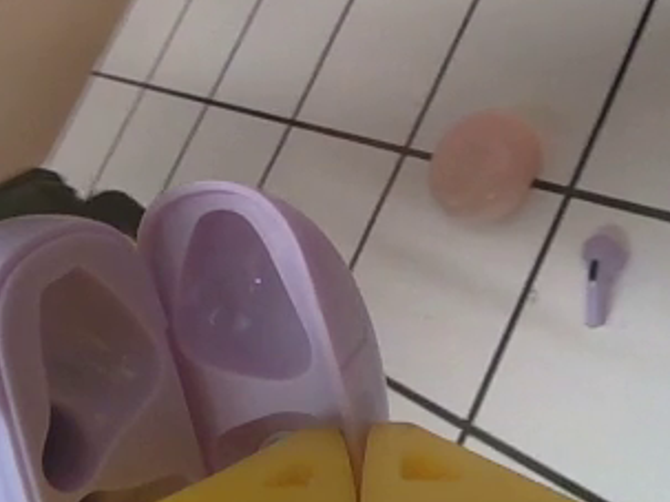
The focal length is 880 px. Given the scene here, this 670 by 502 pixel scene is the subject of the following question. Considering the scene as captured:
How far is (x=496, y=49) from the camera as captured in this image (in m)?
0.40

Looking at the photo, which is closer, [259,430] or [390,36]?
[259,430]

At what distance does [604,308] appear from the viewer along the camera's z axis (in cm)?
31.7

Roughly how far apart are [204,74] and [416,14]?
19.2cm

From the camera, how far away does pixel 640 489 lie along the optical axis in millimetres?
288

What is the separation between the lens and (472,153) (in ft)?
1.21

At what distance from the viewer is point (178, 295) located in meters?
0.09

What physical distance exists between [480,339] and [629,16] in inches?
5.80

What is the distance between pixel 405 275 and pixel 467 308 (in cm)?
4.1

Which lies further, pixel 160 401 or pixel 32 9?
pixel 32 9

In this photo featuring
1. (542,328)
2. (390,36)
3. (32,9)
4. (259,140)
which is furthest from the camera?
(32,9)

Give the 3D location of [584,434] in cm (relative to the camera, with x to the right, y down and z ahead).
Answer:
(8.6, 6.2, 30.8)

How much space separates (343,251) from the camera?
42.9cm

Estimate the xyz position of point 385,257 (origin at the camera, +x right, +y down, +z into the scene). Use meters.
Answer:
(0.024, 0.002, 0.407)

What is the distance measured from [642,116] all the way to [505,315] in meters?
0.09

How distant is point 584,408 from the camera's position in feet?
1.02

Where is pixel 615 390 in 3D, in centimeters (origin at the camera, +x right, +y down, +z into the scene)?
(9.6, 4.7, 30.5)

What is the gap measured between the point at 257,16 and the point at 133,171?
140mm

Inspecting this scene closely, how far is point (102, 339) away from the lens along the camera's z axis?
0.281 feet

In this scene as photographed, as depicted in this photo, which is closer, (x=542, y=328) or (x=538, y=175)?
(x=542, y=328)

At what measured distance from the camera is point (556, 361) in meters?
0.33

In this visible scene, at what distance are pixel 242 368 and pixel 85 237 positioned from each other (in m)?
0.02

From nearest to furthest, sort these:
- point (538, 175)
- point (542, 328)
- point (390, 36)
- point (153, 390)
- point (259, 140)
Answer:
point (153, 390) < point (542, 328) < point (538, 175) < point (390, 36) < point (259, 140)
